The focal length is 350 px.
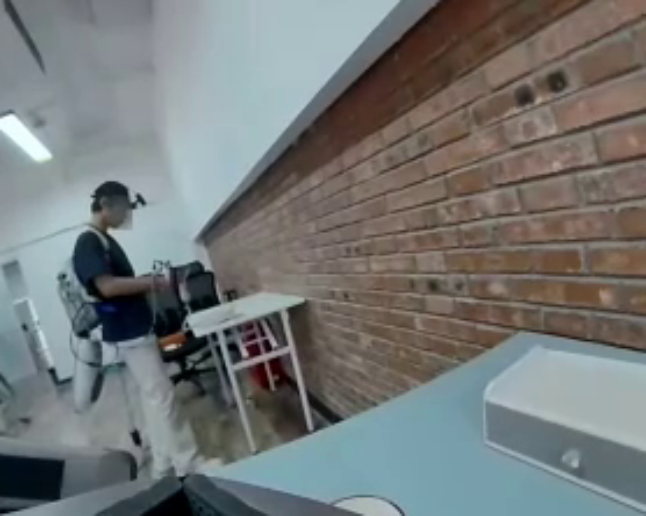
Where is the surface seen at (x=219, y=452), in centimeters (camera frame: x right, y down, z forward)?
(-52.2, 109.8, 174.8)

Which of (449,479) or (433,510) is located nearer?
(433,510)

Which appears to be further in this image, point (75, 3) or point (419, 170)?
point (75, 3)

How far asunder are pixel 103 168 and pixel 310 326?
3689mm

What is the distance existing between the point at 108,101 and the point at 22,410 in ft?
12.091

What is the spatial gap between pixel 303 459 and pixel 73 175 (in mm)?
4686

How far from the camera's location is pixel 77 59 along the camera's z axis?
2.380 metres

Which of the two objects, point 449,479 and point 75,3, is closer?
point 449,479

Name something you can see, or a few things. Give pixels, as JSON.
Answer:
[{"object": "cup", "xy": [372, 512]}]

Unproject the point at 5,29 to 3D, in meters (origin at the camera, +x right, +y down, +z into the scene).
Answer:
(-1.620, -1.440, 1.320)

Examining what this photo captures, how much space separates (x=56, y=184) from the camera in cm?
361.2

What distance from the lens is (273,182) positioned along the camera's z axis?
1.757 m

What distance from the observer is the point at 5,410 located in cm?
247.7

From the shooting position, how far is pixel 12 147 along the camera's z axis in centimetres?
317.1

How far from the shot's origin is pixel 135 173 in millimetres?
4040

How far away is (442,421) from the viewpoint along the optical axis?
507mm

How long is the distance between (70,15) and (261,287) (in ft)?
8.159

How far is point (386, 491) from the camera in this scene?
0.384 metres
